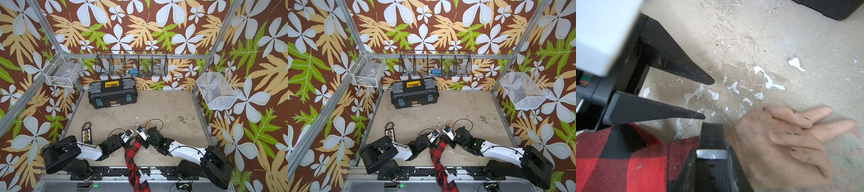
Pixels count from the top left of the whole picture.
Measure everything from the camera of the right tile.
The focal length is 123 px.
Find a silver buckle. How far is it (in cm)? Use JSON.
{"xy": [711, 154], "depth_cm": 8.7}
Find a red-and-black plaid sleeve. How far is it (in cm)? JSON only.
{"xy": [612, 163], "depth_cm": 10.5}
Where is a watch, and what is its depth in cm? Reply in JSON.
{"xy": [712, 139], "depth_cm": 10.1}
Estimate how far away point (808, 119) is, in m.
0.161
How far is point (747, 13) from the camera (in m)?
0.297
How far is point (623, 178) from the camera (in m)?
0.100
